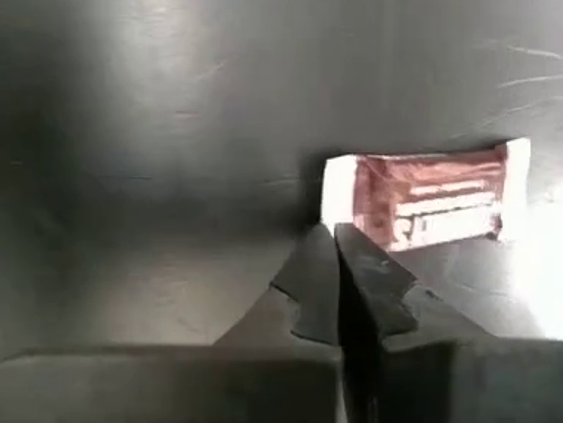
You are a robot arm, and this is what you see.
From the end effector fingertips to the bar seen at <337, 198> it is 1cm.
